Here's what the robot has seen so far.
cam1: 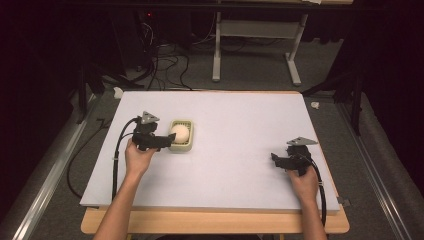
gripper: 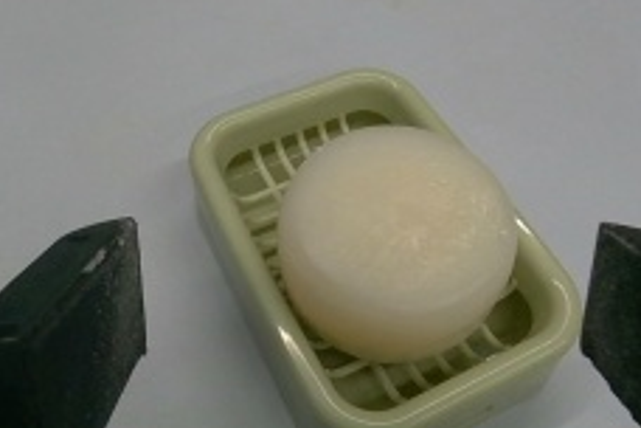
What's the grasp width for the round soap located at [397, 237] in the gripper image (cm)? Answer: 6.5 centimetres
